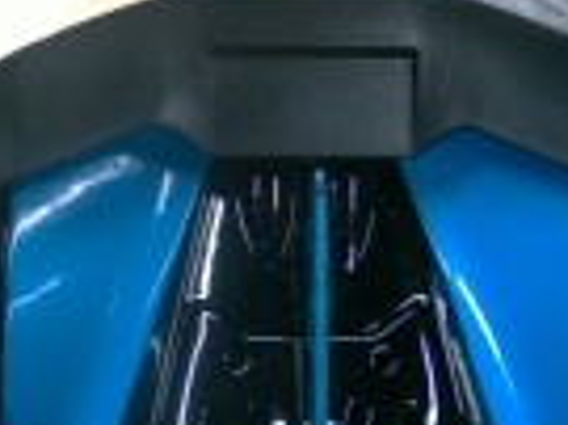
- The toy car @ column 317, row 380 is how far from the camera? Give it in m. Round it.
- about 0.07 m
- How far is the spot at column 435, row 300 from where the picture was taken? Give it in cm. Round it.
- about 7 cm
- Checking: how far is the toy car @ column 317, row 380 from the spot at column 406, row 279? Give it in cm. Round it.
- about 1 cm
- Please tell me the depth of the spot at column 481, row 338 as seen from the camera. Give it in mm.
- about 75 mm
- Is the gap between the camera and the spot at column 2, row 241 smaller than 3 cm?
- no
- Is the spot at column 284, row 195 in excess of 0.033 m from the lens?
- yes
